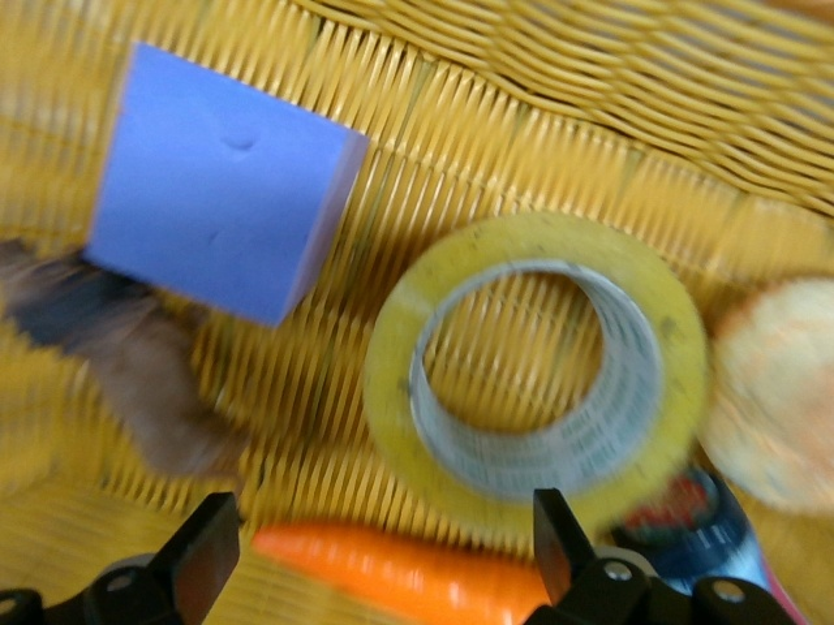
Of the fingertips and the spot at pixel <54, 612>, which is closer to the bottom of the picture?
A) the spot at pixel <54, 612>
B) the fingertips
A
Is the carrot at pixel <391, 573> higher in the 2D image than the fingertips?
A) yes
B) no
B
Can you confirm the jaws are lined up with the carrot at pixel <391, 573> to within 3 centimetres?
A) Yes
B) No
B
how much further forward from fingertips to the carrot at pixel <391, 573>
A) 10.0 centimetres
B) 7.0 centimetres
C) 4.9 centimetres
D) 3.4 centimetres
D
